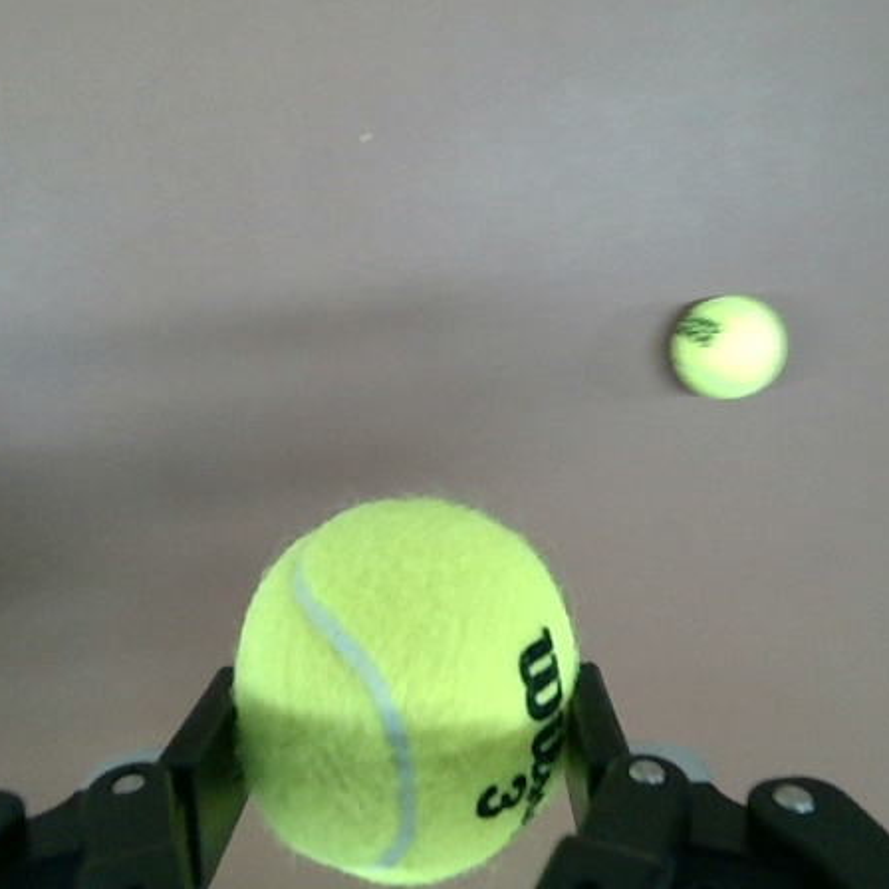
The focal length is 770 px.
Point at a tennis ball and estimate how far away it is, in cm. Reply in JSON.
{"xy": [407, 665], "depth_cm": 11.7}
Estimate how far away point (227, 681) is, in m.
0.14
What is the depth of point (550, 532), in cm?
57.4
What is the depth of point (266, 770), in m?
0.12
